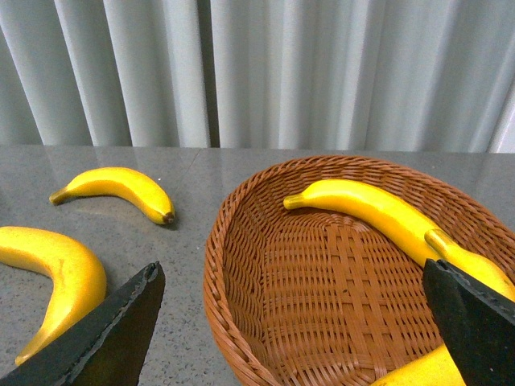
- Which way should the banana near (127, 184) slide to reach the farther side edge of the photo, left or right?
- Right.
- In the camera image, with column numbers increasing rightward, does the banana have a smaller or larger column number than the gripper?
- Smaller.
